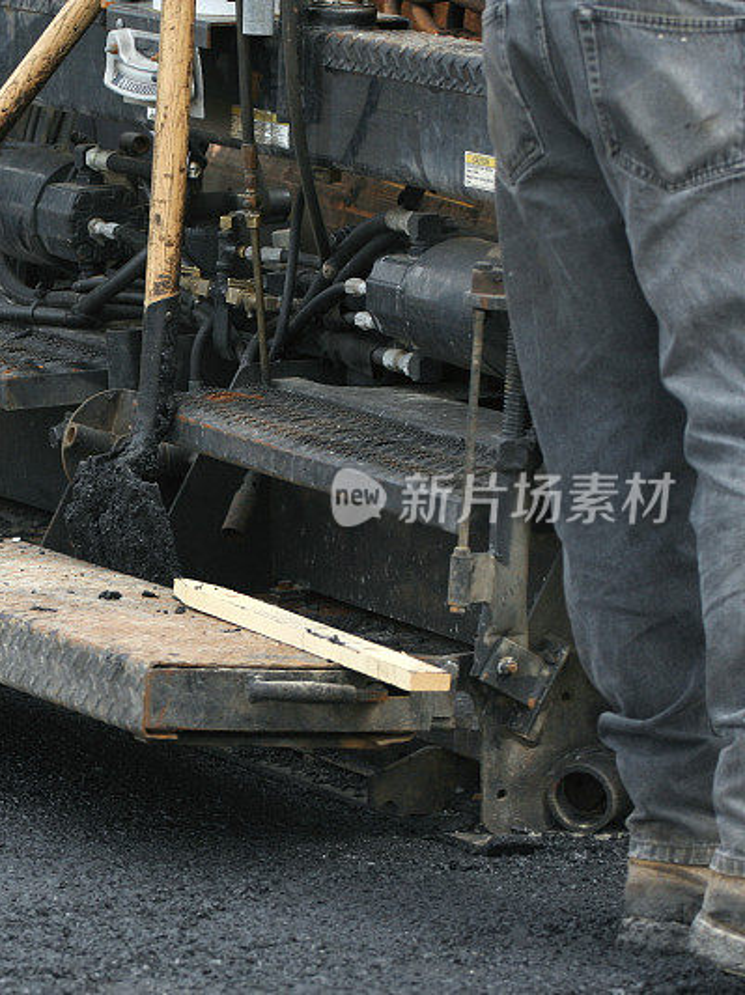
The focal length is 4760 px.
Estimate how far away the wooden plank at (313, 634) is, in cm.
609.8
